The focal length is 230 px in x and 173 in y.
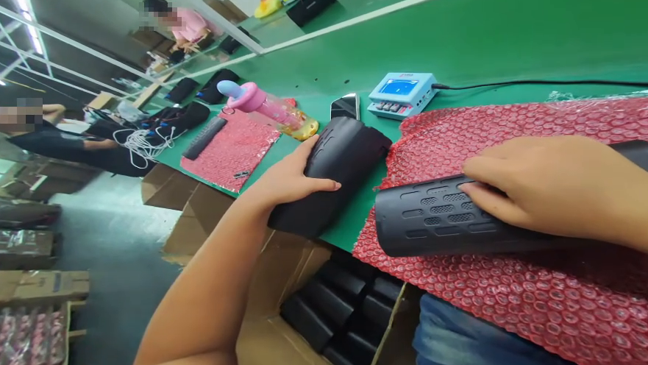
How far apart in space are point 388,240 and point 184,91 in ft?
6.995

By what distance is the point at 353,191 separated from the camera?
0.348 m

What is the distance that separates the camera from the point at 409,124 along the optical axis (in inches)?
13.43

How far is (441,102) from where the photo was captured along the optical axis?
1.145 ft

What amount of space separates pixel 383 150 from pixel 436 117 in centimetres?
10.9

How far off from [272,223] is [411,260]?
0.631 ft

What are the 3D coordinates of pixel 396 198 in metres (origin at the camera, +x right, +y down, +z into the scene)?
(0.070, 0.021, 0.219)

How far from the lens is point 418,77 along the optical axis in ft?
1.105

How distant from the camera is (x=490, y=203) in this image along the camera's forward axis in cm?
13.5

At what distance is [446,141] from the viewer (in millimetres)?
303

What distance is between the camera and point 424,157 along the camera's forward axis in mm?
320

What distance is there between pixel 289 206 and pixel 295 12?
123.7 cm

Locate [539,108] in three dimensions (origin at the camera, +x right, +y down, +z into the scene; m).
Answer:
(0.267, -0.125, 0.227)

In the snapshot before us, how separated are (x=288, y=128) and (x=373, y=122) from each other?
0.628 ft

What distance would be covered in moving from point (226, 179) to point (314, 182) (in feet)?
1.656

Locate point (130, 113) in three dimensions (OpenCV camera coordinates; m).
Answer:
(-1.400, -0.701, 2.206)

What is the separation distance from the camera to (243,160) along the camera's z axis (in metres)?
0.721

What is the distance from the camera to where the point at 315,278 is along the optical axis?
932 millimetres
